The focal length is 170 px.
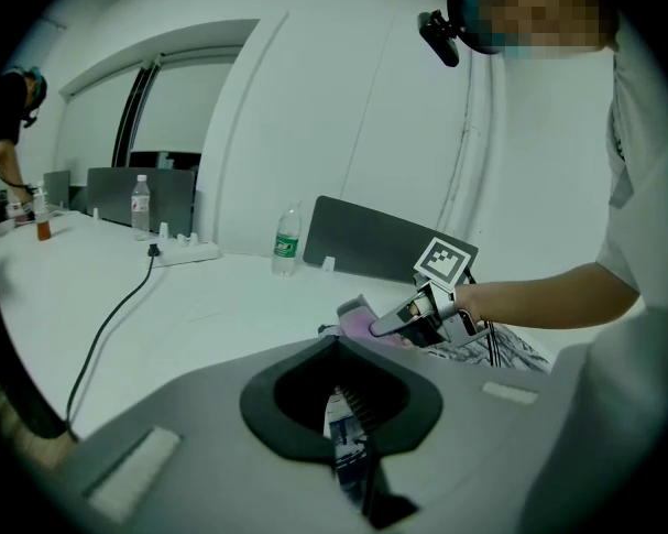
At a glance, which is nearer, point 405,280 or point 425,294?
point 425,294

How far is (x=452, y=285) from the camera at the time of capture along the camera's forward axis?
20.2 centimetres

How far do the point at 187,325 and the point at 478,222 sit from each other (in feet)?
3.708

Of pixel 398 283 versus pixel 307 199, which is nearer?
pixel 307 199

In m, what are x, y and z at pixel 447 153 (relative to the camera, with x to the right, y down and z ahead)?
(0.541, -0.533, 0.595)

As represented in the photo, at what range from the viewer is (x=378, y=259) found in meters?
0.613

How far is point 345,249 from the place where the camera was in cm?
57.8

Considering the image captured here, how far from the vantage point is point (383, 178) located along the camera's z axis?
0.612 meters

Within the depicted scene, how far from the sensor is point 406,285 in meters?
0.672

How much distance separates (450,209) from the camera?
0.645m

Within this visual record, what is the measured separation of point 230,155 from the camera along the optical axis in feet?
1.592

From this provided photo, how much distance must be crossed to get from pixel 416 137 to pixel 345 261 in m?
0.626

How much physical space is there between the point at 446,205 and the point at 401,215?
254mm

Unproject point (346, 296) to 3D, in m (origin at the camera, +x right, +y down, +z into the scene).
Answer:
(0.035, 0.086, 0.473)

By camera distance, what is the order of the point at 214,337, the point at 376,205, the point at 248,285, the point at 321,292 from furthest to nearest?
the point at 376,205 → the point at 321,292 → the point at 248,285 → the point at 214,337

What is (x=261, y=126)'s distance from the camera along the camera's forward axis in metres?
0.462

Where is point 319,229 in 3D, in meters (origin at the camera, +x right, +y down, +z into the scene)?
(-0.047, -0.124, 0.536)

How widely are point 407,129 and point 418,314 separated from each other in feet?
2.437

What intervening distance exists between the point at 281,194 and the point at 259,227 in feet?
0.516

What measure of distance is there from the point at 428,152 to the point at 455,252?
2.160 feet

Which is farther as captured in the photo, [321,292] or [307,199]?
[307,199]

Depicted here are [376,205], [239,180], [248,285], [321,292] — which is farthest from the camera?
[376,205]

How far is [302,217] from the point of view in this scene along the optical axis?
0.625 metres
